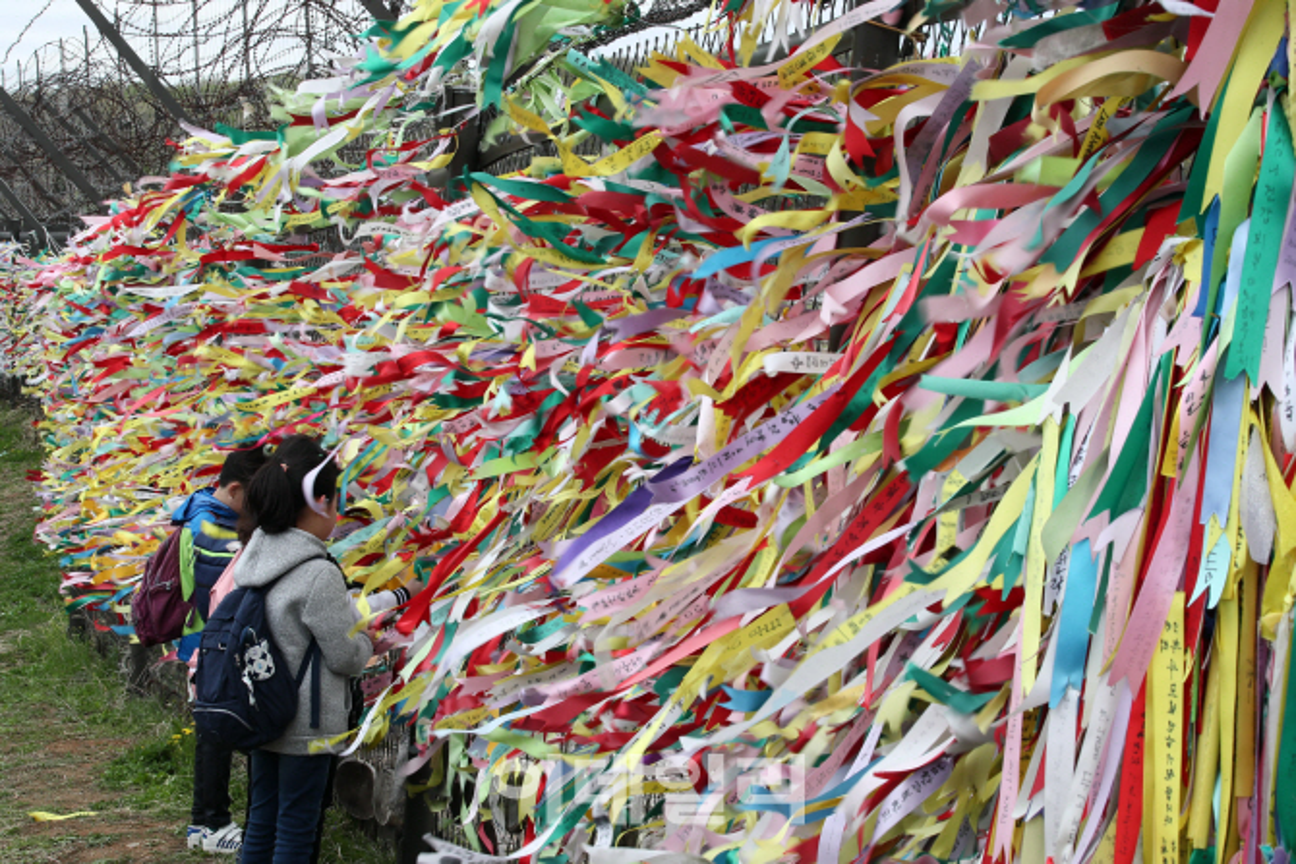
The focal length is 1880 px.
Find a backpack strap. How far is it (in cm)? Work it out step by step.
Position in the image: (316, 677)
Edge pixels: (312, 636), (314, 727)
Span in pixels = sqrt((314 - 312)**2 + (727 - 636)**2) = 91 px
Actual span ~ 22.8 cm
Distance = focal length * actual span / span in pixels = 1880 * 22.8 / 91 = 471.0 cm
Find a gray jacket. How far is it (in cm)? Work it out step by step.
Position in the image: (304, 619)
Edge pixels: (285, 532), (333, 735)
Span in pixels = sqrt((333 - 285)**2 + (735 - 532)**2) = 209 px
Actual span ~ 52.0 cm
Distance = focal length * actual span / span in pixels = 1880 * 52.0 / 209 = 467.8 cm
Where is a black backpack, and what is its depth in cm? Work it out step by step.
Position in the image: (248, 675)
Edge pixels: (240, 588), (252, 748)
Span in pixels = sqrt((252 - 240)**2 + (748 - 588)**2) = 160 px
Actual span ~ 39.8 cm
Distance = focal length * actual span / span in pixels = 1880 * 39.8 / 160 = 467.6 cm
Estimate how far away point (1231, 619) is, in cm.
247.6
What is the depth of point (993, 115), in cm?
274.6
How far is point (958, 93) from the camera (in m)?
2.78
